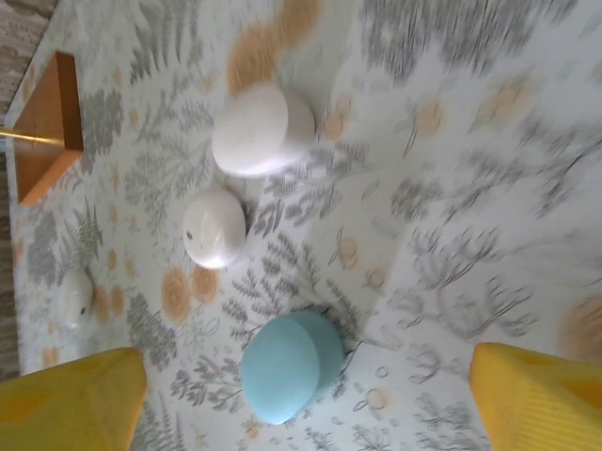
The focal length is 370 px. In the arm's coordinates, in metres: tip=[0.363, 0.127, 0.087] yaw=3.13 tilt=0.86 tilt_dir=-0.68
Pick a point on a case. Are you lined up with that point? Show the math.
Case: pixel (290, 365)
Where the gripper would land if lowered straight down: (431, 317)
Error right in the image ≈ -0.054 m
Error up in the image ≈ -0.023 m
Image right, in the arm's axes = (cos(yaw), sin(yaw)) = (cos(3.13), sin(3.13)) = (-1.000, 0.012)
Image up, in the arm's axes = (-sin(yaw), cos(yaw)) = (-0.012, -1.000)
Move = error right × image right + error up × image up = -0.054 × (-1.000, 0.012) + (-0.023) × (-0.012, -1.000) = (0.054, 0.022) m
Goal = tip + move = (0.363, 0.127) + (0.054, 0.022) = (0.417, 0.149) m
Length of the move = √(0.054² + 0.022²) = 0.058 m
Lined up (within 0.02 m)? 0.058 ≥ 0.02, so no
